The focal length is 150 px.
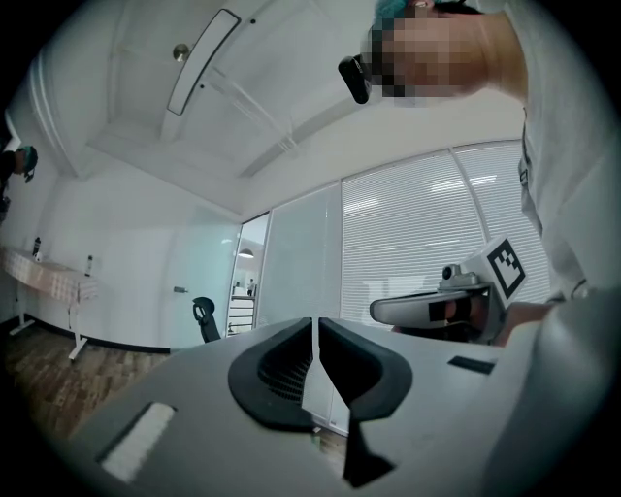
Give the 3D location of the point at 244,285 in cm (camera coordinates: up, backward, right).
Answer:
(-73.7, -257.9, -127.8)

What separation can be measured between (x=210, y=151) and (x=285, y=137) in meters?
1.61

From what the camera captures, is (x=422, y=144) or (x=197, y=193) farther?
(x=197, y=193)

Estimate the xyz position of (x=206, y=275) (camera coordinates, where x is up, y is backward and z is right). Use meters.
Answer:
(-0.448, -2.009, -1.669)

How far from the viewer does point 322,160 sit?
1.69m

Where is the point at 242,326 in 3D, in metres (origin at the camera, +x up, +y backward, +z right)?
(-1.597, -2.563, -1.392)

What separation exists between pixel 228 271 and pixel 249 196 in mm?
1481

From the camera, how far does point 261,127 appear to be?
162.8 cm

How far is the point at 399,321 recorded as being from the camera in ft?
0.44

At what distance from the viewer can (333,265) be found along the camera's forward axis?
1.25 metres

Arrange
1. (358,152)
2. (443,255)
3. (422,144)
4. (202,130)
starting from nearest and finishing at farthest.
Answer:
(443,255) < (422,144) < (358,152) < (202,130)

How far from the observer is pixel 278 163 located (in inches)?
93.11

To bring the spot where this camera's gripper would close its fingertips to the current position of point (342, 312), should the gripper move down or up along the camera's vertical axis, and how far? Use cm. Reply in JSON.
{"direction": "down", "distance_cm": 45.9}

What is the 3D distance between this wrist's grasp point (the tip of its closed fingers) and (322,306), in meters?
1.18

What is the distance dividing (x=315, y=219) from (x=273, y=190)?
111.6cm

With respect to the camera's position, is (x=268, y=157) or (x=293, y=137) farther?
(x=268, y=157)

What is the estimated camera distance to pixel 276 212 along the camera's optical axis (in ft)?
6.62

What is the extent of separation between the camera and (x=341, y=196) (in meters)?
1.41

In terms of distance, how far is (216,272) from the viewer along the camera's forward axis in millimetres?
2157

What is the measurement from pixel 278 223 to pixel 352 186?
3.411 ft

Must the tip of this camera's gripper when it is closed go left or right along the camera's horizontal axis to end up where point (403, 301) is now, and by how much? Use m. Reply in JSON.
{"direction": "right", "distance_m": 0.092}

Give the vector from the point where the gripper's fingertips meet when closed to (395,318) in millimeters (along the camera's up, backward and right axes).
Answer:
(-25, -27, 83)

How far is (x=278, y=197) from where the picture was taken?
79.89 inches

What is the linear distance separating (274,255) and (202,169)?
2163 millimetres

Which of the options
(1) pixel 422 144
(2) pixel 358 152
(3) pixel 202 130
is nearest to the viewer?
(1) pixel 422 144

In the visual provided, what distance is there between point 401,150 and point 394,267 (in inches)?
42.65
